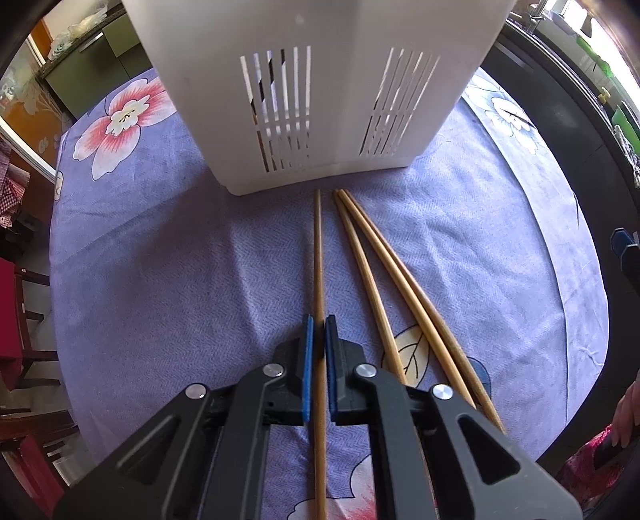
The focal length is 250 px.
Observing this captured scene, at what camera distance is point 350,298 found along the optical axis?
13.6 cm

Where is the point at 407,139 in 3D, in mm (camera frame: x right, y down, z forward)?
(52, -72, 123)

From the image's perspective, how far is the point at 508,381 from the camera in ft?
0.41

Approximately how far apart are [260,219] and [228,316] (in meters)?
0.06

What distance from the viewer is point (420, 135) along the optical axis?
0.394ft

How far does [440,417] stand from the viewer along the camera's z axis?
5.4 centimetres

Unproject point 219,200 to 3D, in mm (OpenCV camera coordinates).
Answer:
(-64, -41, 147)

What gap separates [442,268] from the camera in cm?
14.2

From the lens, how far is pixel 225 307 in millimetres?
131

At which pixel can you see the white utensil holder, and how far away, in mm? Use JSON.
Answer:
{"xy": [320, 100], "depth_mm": 86}

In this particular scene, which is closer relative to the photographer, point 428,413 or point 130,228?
point 428,413

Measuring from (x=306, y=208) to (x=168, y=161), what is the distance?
0.394 ft

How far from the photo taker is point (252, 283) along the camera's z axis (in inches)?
5.32

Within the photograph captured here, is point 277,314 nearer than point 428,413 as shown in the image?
No

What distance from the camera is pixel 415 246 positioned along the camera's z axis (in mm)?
145

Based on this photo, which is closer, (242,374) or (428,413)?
(428,413)

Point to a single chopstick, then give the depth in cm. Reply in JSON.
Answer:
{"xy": [318, 256], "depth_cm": 13.8}

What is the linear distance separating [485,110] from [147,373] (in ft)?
1.29

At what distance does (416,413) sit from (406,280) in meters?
0.09
